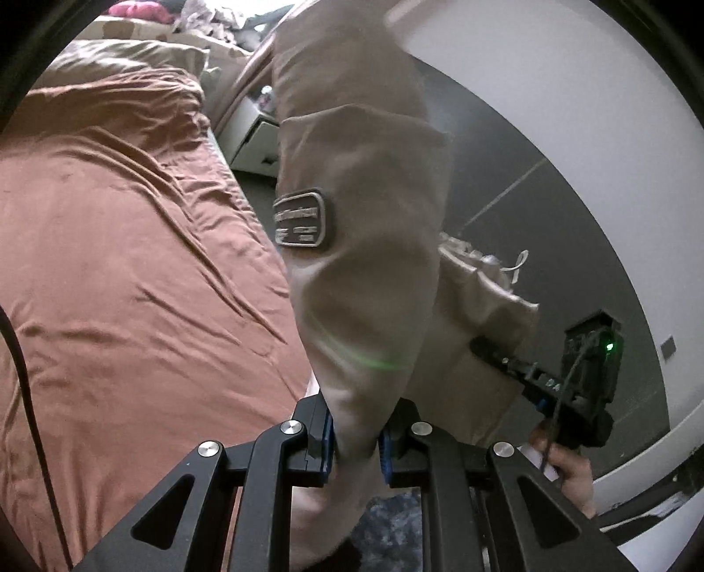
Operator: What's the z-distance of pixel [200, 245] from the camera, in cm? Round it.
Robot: Depth: 36cm.
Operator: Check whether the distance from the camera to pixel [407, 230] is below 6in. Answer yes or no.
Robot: Yes.
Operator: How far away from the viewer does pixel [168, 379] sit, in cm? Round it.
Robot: Estimated at 23cm.
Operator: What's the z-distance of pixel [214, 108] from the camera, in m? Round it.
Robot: I'd estimate 1.03m.
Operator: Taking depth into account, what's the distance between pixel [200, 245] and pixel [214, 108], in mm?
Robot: They're about 1295mm apart.
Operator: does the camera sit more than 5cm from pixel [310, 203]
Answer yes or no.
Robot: Yes.
